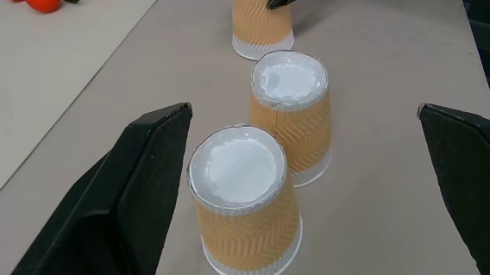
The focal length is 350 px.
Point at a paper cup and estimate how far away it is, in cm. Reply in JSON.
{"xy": [240, 184], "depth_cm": 17.2}
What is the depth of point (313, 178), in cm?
25.8
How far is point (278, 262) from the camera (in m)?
0.21
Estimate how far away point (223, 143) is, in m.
0.19
